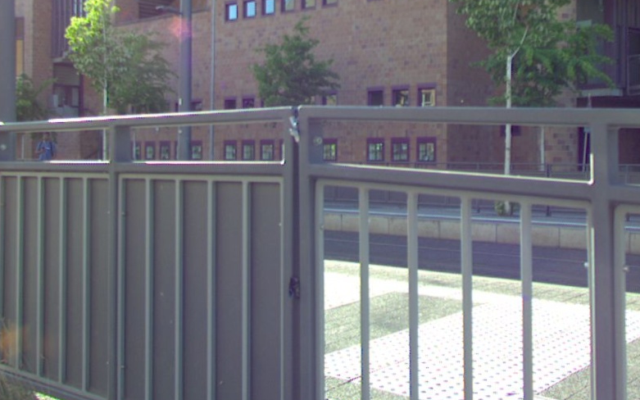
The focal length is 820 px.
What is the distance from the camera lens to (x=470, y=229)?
12793 mm

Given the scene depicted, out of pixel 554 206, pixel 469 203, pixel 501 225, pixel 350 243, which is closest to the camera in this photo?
pixel 501 225

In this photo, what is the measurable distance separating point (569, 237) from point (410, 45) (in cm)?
2044

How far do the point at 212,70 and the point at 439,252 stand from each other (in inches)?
973

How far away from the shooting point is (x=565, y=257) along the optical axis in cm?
1122

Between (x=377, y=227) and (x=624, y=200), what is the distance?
430cm

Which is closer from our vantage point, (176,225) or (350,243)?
(350,243)

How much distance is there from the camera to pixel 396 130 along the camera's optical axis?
31.8m

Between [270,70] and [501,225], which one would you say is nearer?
[501,225]

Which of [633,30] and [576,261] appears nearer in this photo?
[576,261]

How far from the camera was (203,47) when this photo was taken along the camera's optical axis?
38.8 meters

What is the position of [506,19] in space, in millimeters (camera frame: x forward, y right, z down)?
(14056, 3225, -3051)

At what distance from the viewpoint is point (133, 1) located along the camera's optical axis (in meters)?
44.4

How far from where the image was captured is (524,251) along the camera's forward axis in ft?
38.5

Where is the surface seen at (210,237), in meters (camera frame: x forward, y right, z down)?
(13.96, -1.87, 0.60)

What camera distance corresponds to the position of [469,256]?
1123 centimetres

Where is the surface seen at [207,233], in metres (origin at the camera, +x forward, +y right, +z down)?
(14.66, -2.01, 0.56)

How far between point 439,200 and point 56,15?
130ft

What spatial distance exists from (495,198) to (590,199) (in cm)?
184

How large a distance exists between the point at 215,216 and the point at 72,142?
112 ft

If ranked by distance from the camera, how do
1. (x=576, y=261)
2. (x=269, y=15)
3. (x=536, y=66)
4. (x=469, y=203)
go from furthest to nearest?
1. (x=269, y=15)
2. (x=536, y=66)
3. (x=469, y=203)
4. (x=576, y=261)

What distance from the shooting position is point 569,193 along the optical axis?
1485 cm

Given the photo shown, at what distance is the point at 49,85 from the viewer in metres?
44.0
